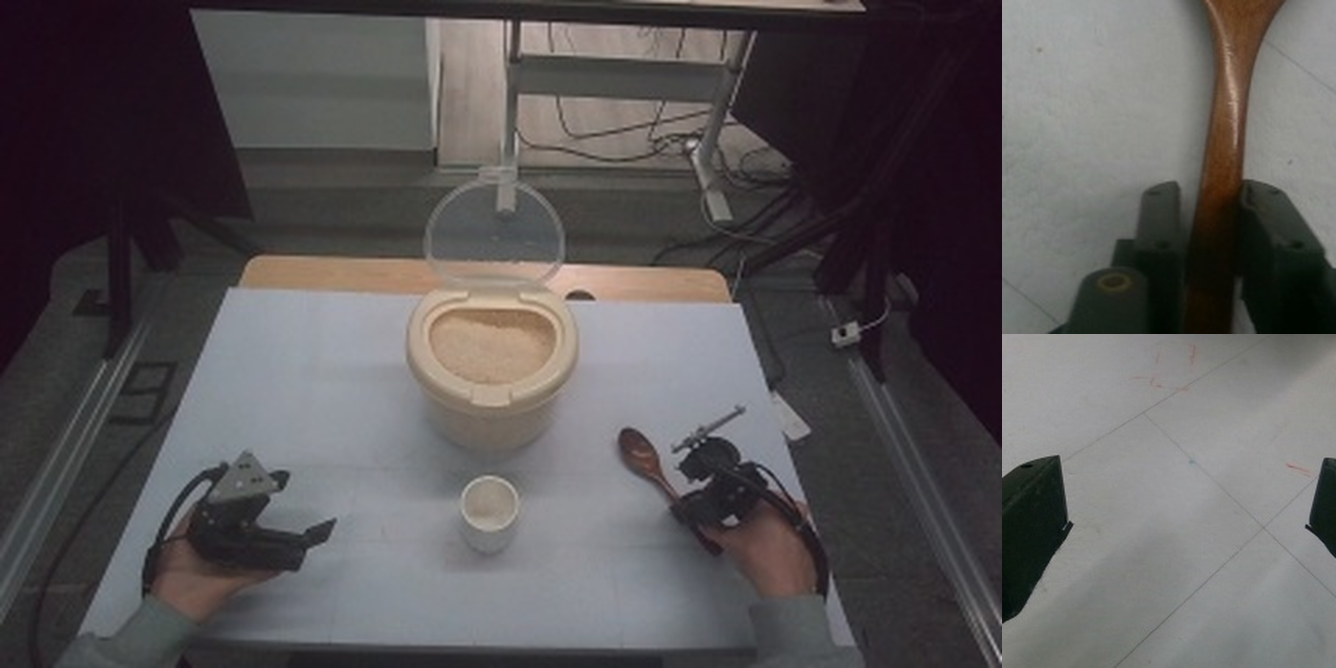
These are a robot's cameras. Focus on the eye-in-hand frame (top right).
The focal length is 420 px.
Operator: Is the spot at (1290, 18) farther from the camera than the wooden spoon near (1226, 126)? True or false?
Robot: True
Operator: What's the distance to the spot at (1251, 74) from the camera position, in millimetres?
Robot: About 100 millimetres
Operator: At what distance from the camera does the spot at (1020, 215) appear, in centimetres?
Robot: About 11.2 centimetres
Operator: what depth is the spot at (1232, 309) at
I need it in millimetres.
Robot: About 91 millimetres
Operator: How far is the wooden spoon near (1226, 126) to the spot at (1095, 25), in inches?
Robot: About 1.9 inches
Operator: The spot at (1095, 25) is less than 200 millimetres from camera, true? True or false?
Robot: True
